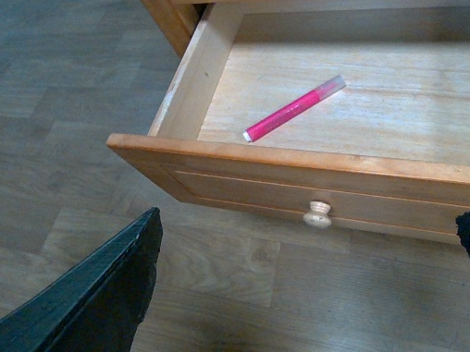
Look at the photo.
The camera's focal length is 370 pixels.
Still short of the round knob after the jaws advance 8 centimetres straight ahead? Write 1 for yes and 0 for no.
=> 1
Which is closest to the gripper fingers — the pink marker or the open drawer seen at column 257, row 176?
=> the open drawer
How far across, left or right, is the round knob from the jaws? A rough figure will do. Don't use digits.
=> right: three centimetres
